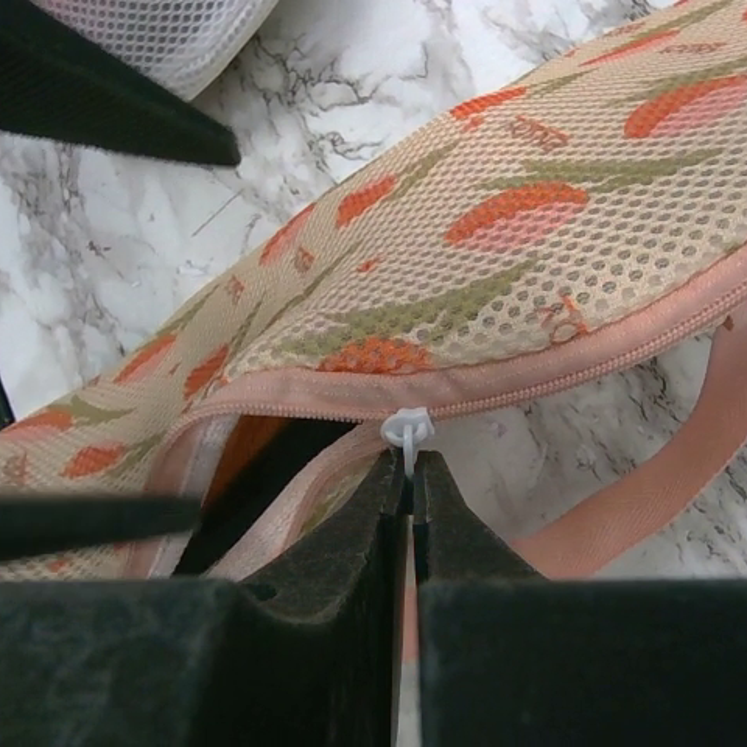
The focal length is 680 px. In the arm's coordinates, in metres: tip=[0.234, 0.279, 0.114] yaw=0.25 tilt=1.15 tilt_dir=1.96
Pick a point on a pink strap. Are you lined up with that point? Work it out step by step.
Pink strap: at (623, 514)
Where the gripper would land if lowered straight down: (502, 496)
Gap right in the picture ≈ 0.042 m
Gap up in the picture ≈ -0.009 m
Picture right, in the arm's axes = (cos(yaw), sin(yaw)) = (cos(0.25), sin(0.25)) = (0.969, 0.247)
Picture up, in the arm's axes = (-sin(yaw), cos(yaw)) = (-0.247, 0.969)
Move = gap right * picture right + gap up * picture up = 0.042 * (0.969, 0.247) + (-0.009) * (-0.247, 0.969) = (0.043, 0.002) m
Target = tip + move = (0.234, 0.279) + (0.043, 0.002) = (0.277, 0.281) m
Distance to move = sqrt(0.043^2 + 0.002^2) = 0.043 m
Lined up (within 0.02 m)? 0.043 >= 0.02, so no
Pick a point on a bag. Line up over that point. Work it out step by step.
Bag: at (604, 217)
Where the gripper would land if lowered straight down: (502, 496)
Gap right in the picture ≈ 0.045 m
Gap up in the picture ≈ 0.042 m
Picture right, in the arm's axes = (cos(yaw), sin(yaw)) = (cos(0.25), sin(0.25)) = (0.969, 0.247)
Picture up, in the arm's axes = (-sin(yaw), cos(yaw)) = (-0.247, 0.969)
Move = gap right * picture right + gap up * picture up = 0.045 * (0.969, 0.247) + 0.042 * (-0.247, 0.969) = (0.033, 0.052) m
Target = tip + move = (0.234, 0.279) + (0.033, 0.052) = (0.267, 0.331) m
Distance to move = sqrt(0.033^2 + 0.052^2) = 0.062 m
Lined up already (within 0.02 m)? 0.062 >= 0.02, so no
